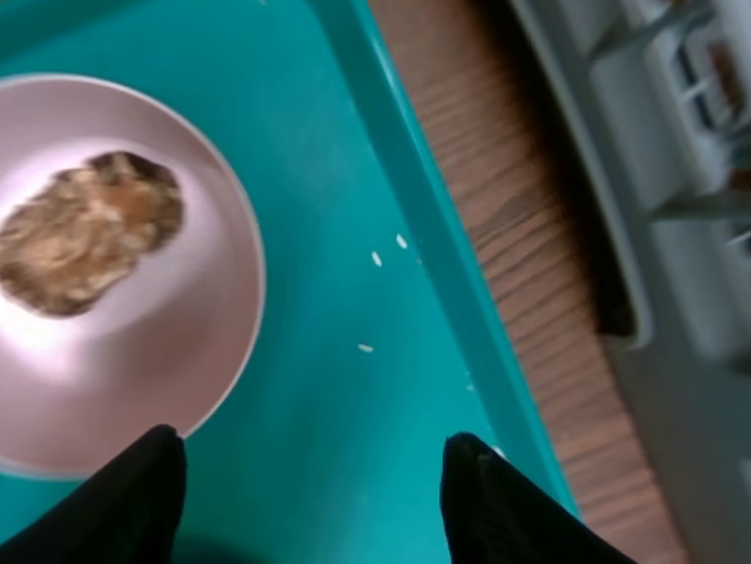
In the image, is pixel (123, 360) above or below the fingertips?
above

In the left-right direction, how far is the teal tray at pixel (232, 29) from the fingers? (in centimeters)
left 3.0

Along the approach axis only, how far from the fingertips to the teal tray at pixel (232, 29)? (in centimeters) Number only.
15.3

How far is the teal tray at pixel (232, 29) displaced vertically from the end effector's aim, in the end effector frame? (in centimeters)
up 5.8

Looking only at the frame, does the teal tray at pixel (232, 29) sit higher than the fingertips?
yes

